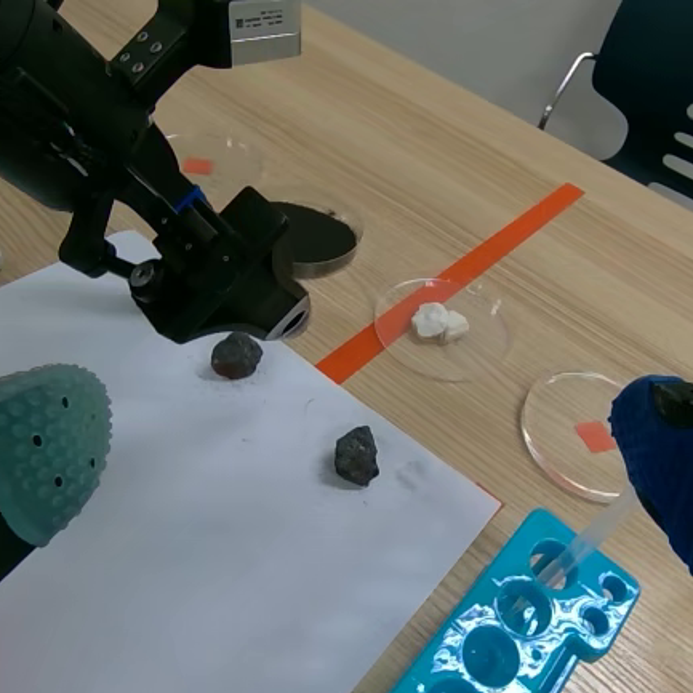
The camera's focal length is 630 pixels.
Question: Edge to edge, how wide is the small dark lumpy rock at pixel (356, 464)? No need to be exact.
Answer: 21 millimeters

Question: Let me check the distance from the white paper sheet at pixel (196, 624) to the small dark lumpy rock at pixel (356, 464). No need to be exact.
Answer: 102 millimeters

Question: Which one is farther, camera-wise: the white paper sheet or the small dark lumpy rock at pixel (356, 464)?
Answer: the small dark lumpy rock

